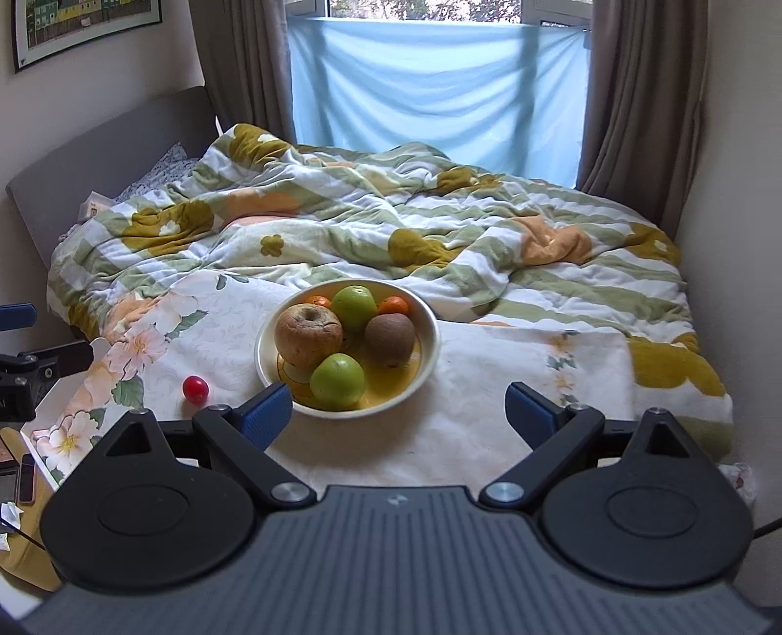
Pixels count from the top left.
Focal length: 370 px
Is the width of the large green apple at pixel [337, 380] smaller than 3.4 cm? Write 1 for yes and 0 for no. 0
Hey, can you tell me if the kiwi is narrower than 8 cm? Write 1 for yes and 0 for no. 1
